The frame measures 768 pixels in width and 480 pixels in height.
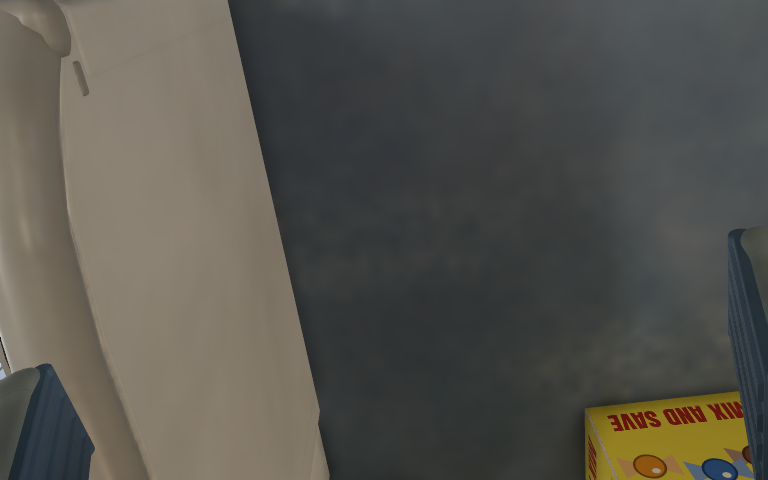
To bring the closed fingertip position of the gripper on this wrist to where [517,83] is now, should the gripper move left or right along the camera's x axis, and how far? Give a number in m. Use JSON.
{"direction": "right", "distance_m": 0.230}

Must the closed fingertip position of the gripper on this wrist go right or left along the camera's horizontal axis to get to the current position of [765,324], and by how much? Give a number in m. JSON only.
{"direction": "right", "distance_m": 0.053}

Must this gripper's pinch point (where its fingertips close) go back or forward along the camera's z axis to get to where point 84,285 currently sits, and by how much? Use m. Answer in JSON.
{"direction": "forward", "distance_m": 0.359}

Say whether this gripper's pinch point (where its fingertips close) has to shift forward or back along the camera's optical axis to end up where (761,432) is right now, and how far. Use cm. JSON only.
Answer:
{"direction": "back", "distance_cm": 4.0}

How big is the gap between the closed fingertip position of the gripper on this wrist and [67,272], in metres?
0.404

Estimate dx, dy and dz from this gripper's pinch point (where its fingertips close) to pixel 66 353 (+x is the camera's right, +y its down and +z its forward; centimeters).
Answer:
(-22.7, 6.0, 33.5)

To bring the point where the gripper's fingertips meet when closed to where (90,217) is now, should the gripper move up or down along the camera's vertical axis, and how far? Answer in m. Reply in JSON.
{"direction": "up", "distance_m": 0.038}

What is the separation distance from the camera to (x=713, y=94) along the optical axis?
1.122 m

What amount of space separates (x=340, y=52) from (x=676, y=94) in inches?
23.08

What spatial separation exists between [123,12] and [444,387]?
3.304 feet

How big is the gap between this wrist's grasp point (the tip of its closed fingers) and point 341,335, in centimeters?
121.5

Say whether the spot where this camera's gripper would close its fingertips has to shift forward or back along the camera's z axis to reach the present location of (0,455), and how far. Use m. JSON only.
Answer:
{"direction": "back", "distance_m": 0.025}

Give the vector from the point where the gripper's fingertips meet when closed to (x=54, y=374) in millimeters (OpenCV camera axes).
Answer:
(-65, 5, 1)

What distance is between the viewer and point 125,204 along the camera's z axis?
0.564m

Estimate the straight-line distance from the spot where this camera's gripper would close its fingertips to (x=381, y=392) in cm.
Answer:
129.4

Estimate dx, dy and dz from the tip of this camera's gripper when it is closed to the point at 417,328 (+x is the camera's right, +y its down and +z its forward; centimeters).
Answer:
(6.8, 16.0, 119.2)

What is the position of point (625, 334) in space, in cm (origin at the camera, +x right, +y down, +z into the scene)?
(49.5, 19.4, 132.4)

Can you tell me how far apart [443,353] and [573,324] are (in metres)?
0.271

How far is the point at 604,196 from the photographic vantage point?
1.200 meters

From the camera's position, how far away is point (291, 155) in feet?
3.828
